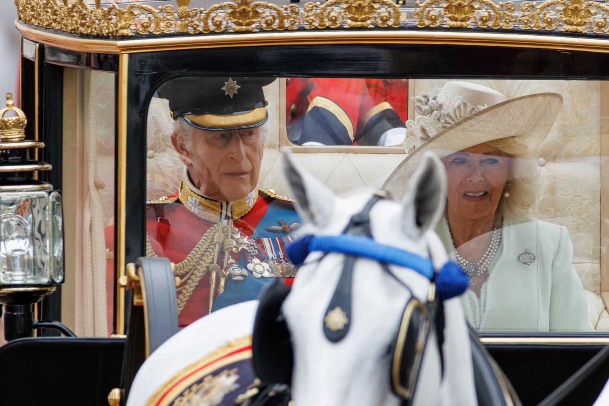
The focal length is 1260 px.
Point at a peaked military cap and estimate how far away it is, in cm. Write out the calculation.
Pixel: (218, 101)
Edges: (158, 95), (267, 104)
Apparent size = √((267 - 158)² + (104 - 95)²) = 109 px
Real size ≈ 23.6 cm
Distance = focal length · real size / apparent size = 1260 · 23.6 / 109 = 272.8 cm
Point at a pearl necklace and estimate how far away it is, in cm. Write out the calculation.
Pixel: (483, 261)
Edges: (464, 270), (501, 230)
Apparent size = √((501 - 464)² + (270 - 230)²) = 54 px
Real size ≈ 11.7 cm
Distance = focal length · real size / apparent size = 1260 · 11.7 / 54 = 273.0 cm
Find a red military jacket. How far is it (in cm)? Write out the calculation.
Pixel: (213, 242)
Edges: (107, 266), (299, 224)
Apparent size = √((299 - 107)² + (266 - 224)²) = 197 px
Real size ≈ 43.0 cm
Distance = focal length · real size / apparent size = 1260 · 43.0 / 197 = 275.0 cm
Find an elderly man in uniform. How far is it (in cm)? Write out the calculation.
Pixel: (219, 197)
Edges: (217, 78), (223, 307)
Apparent size = √((223 - 217)² + (307 - 78)²) = 229 px
Real size ≈ 50.0 cm
Distance = focal length · real size / apparent size = 1260 · 50.0 / 229 = 275.1 cm
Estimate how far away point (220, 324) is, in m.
2.476
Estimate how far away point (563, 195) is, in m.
2.727
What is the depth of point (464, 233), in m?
2.713
